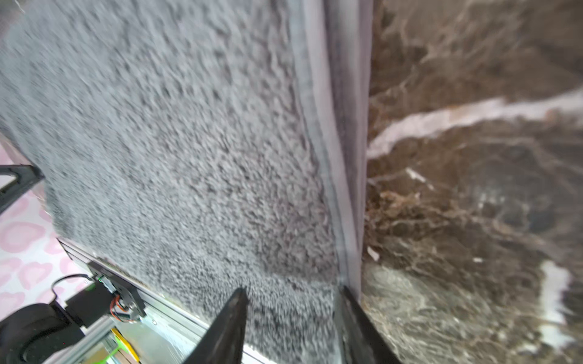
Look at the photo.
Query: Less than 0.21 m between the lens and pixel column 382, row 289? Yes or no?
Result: yes
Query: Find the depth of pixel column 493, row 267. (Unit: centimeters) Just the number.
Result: 8.0
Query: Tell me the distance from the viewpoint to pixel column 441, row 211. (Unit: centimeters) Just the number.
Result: 8.1
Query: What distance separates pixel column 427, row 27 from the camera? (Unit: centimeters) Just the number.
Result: 6.2
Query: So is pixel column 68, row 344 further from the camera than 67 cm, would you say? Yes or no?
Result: no
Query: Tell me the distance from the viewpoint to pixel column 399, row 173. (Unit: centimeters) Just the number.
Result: 8.2
